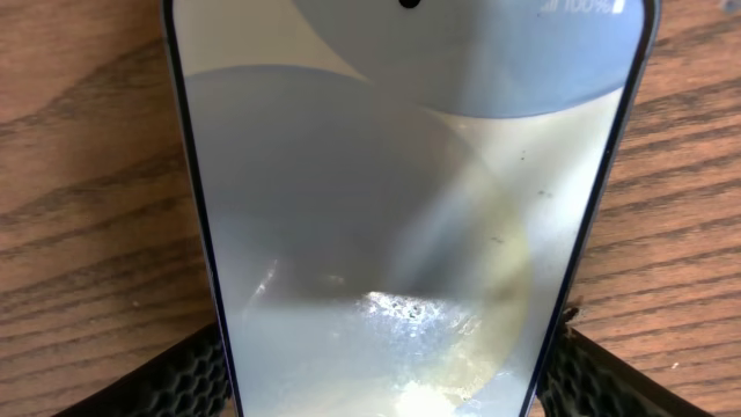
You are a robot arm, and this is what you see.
jaw tip to the phone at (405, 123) distance (cm):
5.8
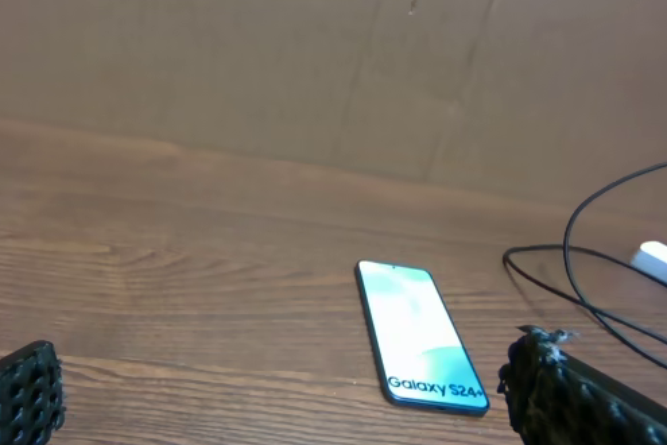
jaw tip to the phone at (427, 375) distance (cm):
26.5
